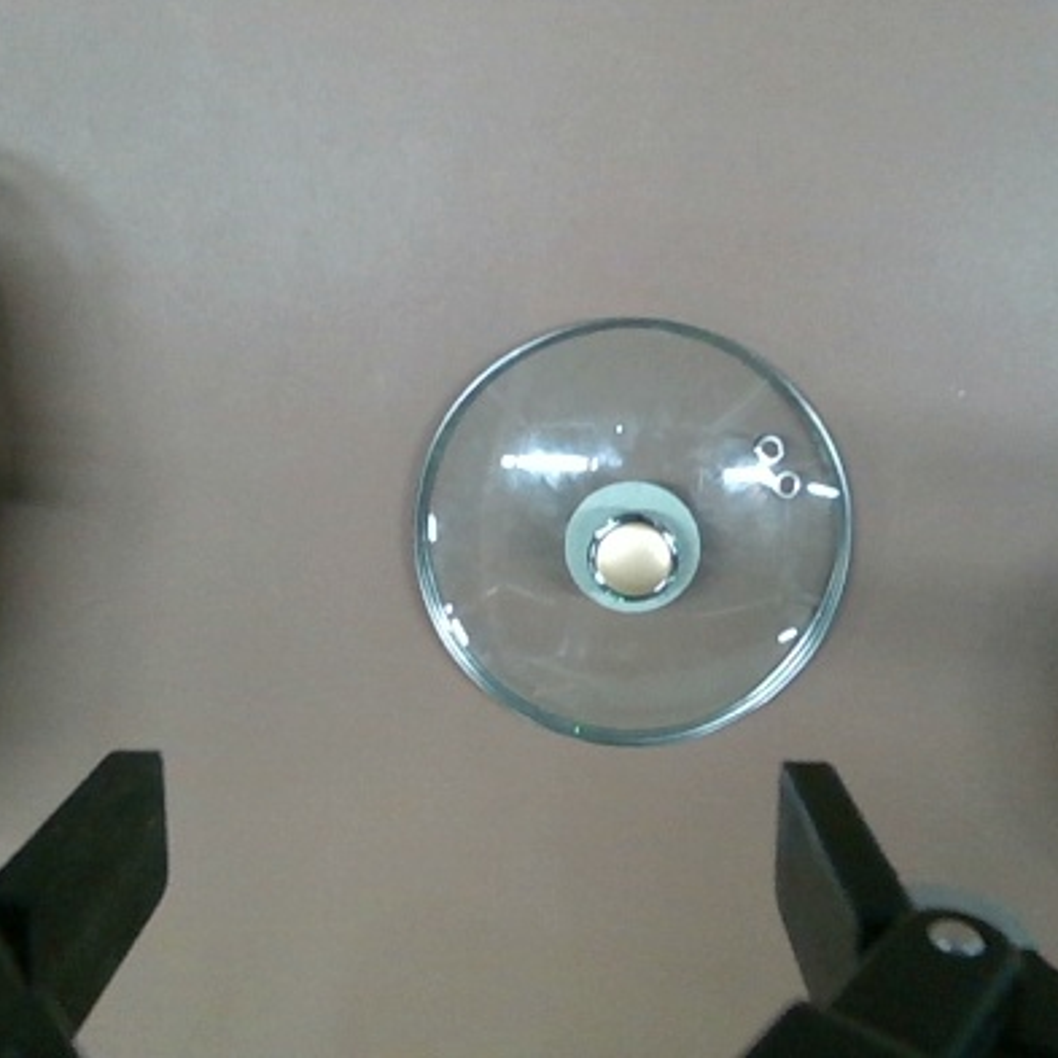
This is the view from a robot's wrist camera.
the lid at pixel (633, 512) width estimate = 0.24 metres
